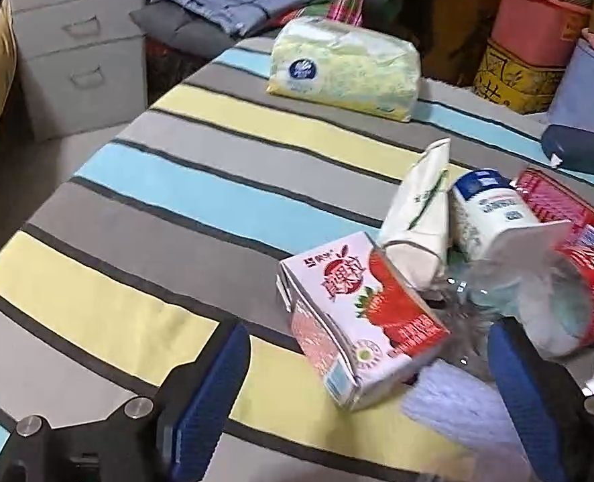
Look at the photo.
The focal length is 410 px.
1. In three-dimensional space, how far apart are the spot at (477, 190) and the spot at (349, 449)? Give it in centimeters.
16 cm.
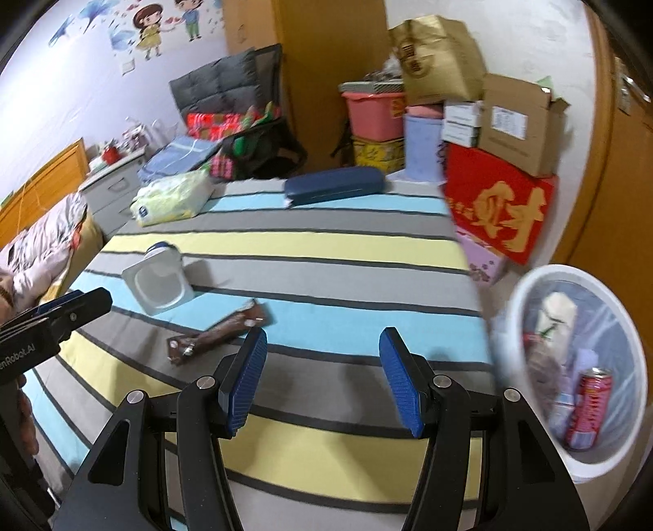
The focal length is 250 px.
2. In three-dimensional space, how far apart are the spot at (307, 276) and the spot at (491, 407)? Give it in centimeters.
19 cm.
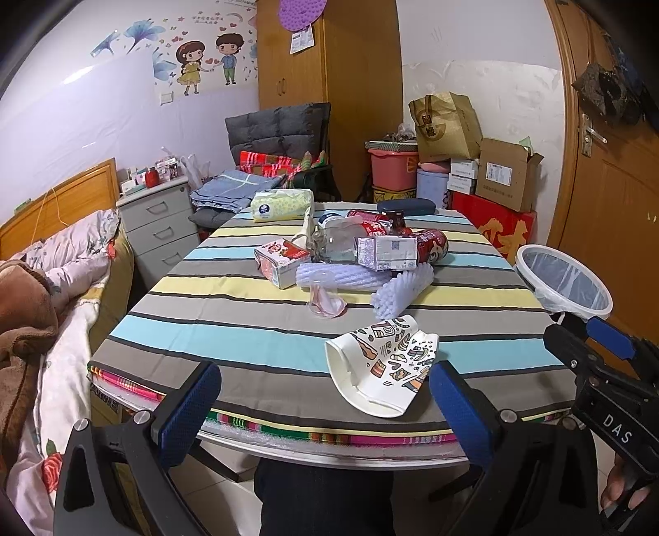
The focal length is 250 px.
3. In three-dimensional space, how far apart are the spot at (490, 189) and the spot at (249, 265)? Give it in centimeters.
97 cm.
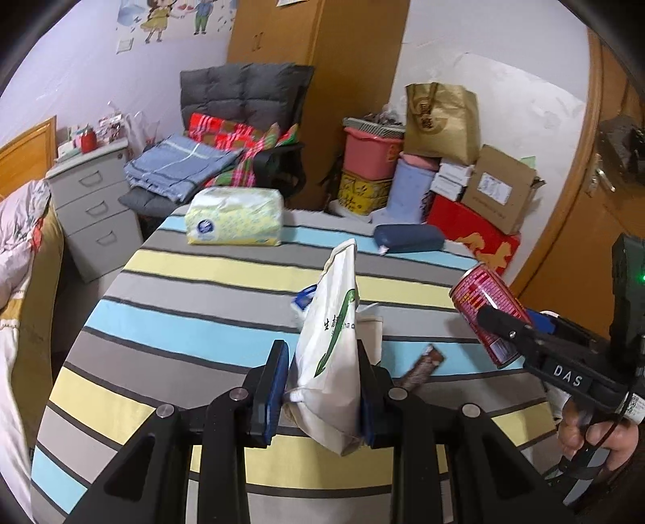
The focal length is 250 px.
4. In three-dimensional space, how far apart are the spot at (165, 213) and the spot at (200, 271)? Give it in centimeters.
36 cm.
